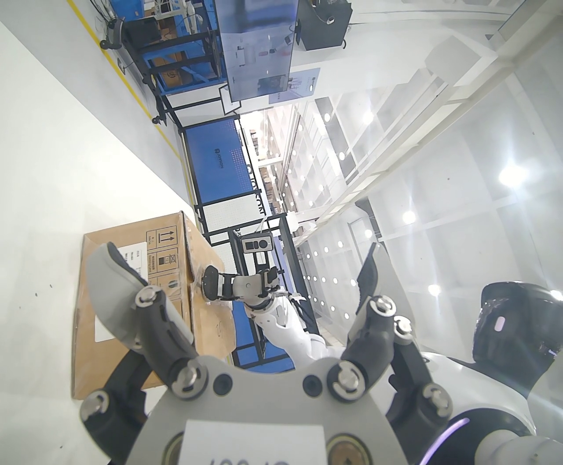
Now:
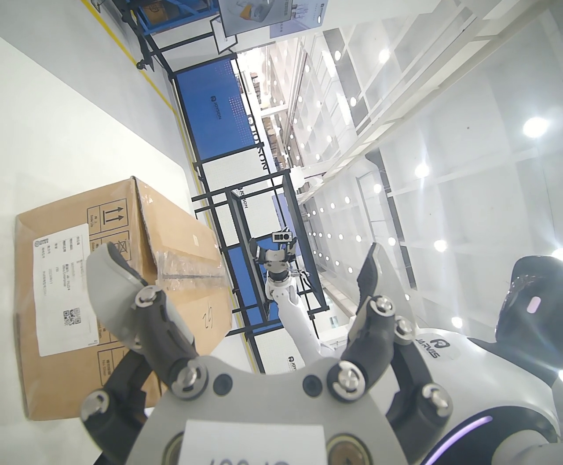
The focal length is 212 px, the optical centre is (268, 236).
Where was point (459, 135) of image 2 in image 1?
[440, 185]
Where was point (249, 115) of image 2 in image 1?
[248, 165]
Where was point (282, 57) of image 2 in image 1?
[278, 118]
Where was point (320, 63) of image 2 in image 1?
[312, 123]
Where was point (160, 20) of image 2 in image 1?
[176, 84]
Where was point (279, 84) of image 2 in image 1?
[276, 139]
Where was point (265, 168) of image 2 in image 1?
[261, 212]
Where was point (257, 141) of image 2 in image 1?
[255, 187]
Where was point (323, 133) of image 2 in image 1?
[315, 182]
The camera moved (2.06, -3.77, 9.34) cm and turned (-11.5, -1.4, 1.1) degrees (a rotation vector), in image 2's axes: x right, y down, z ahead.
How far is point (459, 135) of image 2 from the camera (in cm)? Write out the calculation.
Same point in image 1: (440, 185)
Lens distortion: too large to triangulate
Depth by eye ≈ 359.4 cm
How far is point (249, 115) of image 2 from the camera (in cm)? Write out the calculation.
Same point in image 1: (248, 165)
Lens distortion: small
With the camera's turn undone = (248, 165) rotated by (11.5, 1.4, -1.1) degrees = (250, 114)
Parallax in x = 250 − 249 = 1 px, too small to triangulate
Depth by eye ≈ 325.6 cm
